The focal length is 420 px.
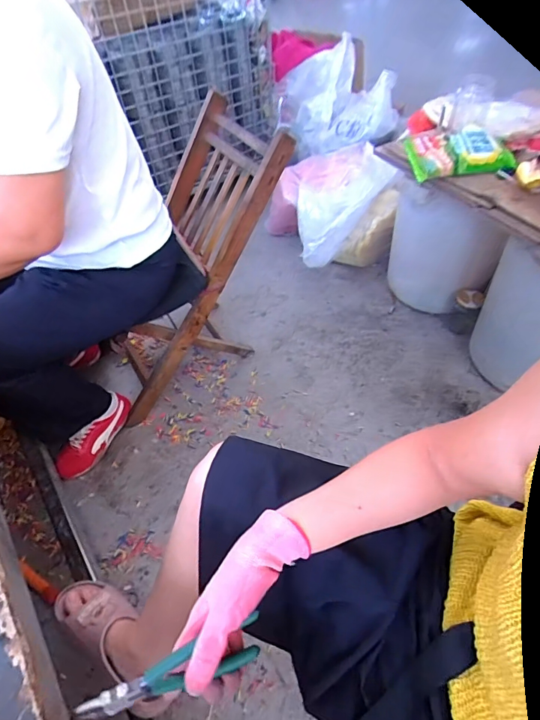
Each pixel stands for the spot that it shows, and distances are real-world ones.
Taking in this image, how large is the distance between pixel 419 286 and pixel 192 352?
734mm

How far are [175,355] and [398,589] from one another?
0.80 metres

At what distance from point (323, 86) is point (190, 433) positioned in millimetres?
1489

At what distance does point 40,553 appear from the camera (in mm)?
978

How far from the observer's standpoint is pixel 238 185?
1035mm

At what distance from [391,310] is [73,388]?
0.97 metres

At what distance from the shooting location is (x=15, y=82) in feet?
1.84

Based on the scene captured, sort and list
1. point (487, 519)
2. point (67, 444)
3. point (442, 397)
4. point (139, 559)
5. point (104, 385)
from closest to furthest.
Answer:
point (487, 519)
point (139, 559)
point (67, 444)
point (442, 397)
point (104, 385)

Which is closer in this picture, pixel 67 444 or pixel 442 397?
pixel 67 444

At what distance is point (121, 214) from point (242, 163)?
0.33m

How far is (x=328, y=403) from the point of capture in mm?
1196

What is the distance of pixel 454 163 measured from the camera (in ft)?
3.18

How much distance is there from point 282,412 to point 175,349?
0.34 m

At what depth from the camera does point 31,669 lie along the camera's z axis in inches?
15.39

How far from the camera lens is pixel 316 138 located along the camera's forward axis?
62.82 inches

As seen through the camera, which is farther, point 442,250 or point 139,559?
point 442,250

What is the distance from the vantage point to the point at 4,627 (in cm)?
40.8

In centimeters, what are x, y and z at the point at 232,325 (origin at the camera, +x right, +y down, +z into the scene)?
(-12.3, -11.5, 140.5)

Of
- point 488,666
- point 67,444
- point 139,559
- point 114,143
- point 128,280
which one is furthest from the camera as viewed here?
point 67,444

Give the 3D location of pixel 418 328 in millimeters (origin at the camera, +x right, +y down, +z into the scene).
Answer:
(470, -101, 1348)

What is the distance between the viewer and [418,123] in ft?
3.78

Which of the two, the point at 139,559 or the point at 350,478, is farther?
the point at 139,559

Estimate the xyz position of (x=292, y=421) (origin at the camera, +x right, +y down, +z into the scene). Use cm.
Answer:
(6.3, 17.0, 116.4)
